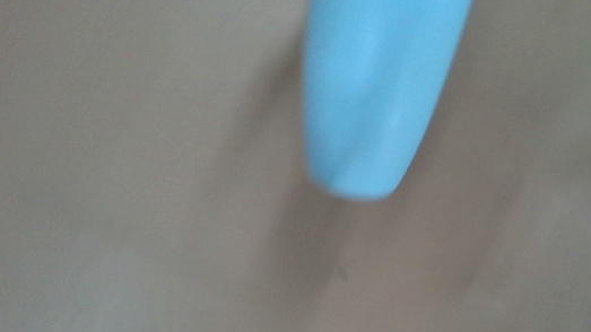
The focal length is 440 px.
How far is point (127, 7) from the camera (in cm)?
47.6
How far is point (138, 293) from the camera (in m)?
0.514
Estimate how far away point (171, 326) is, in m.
0.527
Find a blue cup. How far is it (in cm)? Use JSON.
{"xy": [387, 25], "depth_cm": 18.8}
